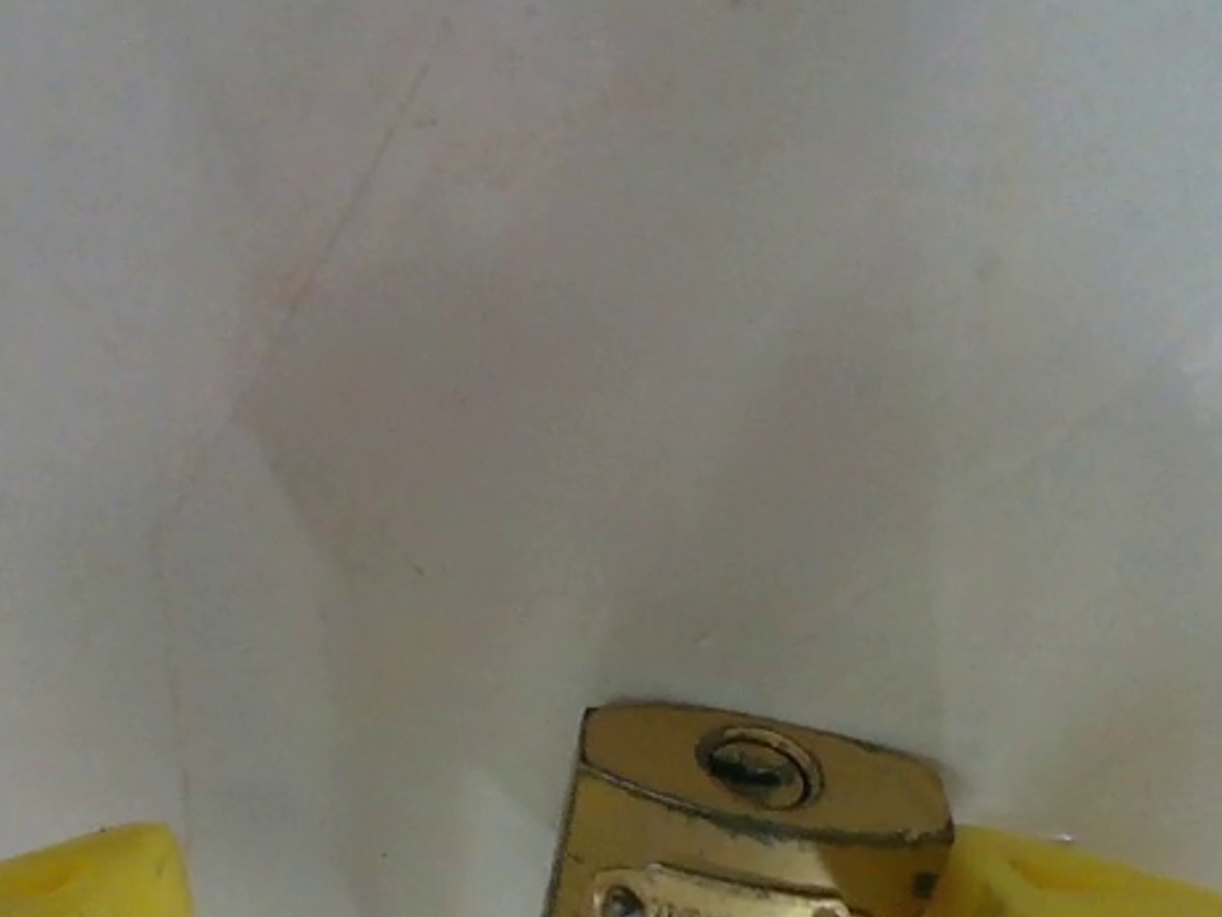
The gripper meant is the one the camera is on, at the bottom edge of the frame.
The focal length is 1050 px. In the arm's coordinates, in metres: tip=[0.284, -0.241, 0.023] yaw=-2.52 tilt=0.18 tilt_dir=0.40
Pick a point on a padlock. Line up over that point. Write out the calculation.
Padlock: at (751, 862)
Going straight down, the gripper lands at: (543, 879)
Gap right in the picture ≈ 0.017 m
Gap up in the picture ≈ 0.013 m
Picture right, in the arm's axes = (cos(yaw), sin(yaw)) = (cos(-2.52), sin(-2.52)) = (-0.813, -0.582)
Picture up, in the arm's axes = (-sin(yaw), cos(yaw)) = (0.582, -0.813)
Move = gap right * picture right + gap up * picture up = 0.017 * (-0.813, -0.582) + 0.013 * (0.582, -0.813) = (-0.006, -0.020) m
New position = tip + move = (0.284, -0.241) + (-0.006, -0.020) = (0.278, -0.261) m
Length of the move = sqrt((-0.006)^2 + (-0.020)^2) = 0.021 m
Already lined up (within 0.02 m)? 0.021 >= 0.02, so no
